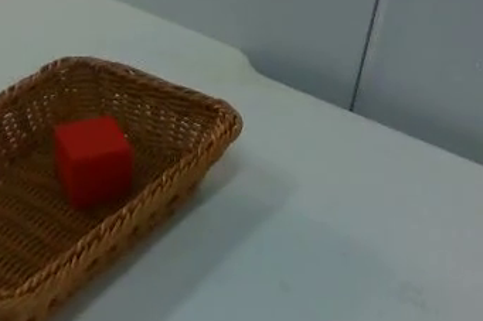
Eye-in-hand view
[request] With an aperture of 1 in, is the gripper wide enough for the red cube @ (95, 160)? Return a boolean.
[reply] false
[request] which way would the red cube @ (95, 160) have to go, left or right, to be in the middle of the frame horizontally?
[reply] right
